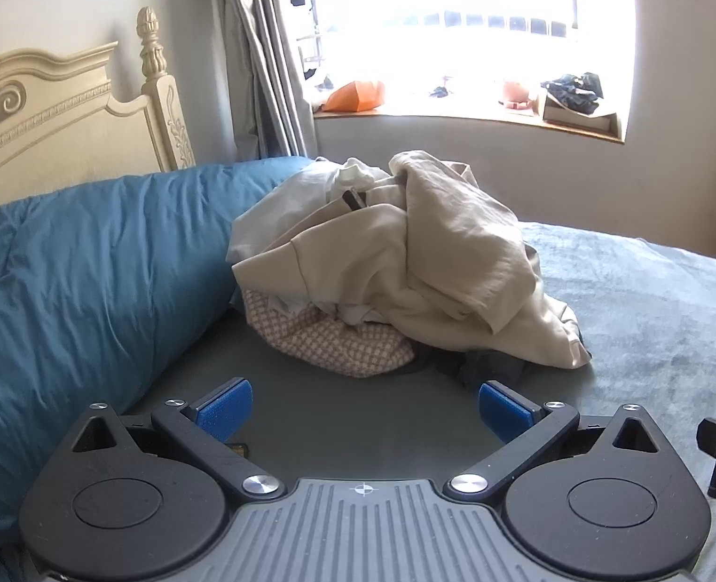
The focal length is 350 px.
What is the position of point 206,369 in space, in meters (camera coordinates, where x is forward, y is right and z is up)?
(0.573, -0.263, -0.133)

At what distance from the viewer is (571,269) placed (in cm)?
67.5

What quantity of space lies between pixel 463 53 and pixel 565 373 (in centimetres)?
182.2

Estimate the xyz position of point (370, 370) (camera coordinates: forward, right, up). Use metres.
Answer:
(0.528, 0.018, -0.118)

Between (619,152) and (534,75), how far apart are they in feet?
2.447

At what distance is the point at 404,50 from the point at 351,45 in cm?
31.4

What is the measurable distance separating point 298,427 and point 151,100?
1.203 metres

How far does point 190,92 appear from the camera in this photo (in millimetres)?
1212

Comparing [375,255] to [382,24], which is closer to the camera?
[375,255]

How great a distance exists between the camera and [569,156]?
1182 mm

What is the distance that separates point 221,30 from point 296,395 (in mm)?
1605

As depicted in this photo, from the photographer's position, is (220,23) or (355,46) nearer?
(220,23)

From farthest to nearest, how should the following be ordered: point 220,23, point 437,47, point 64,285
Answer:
point 437,47 → point 220,23 → point 64,285

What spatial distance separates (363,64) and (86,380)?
2072mm

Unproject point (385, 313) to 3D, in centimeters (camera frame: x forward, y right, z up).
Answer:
(55.7, 4.3, -3.4)

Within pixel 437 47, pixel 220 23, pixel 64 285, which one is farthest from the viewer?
pixel 437 47

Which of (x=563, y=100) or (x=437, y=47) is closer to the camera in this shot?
(x=563, y=100)

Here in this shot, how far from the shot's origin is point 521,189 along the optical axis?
1.349m

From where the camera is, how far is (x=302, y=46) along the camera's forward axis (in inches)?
68.18

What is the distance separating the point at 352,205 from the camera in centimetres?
52.1

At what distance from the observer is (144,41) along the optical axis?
2.822 feet

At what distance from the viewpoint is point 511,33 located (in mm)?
1405

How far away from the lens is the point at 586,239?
0.758m
